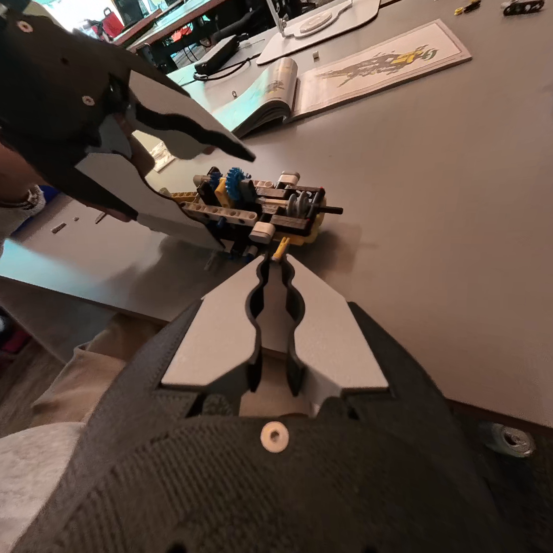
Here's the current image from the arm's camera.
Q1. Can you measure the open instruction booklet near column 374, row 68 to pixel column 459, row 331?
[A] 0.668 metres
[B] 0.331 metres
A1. [B] 0.331 metres

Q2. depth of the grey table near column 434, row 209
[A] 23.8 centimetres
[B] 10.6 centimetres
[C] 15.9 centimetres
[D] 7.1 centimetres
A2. [C] 15.9 centimetres

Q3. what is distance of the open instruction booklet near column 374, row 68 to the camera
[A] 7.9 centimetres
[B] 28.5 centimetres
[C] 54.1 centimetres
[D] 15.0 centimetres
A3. [B] 28.5 centimetres

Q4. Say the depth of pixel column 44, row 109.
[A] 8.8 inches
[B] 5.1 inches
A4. [B] 5.1 inches

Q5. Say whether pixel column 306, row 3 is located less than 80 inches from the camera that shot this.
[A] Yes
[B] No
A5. [B] No

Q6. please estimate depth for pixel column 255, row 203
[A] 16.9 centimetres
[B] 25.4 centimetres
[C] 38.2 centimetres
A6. [A] 16.9 centimetres

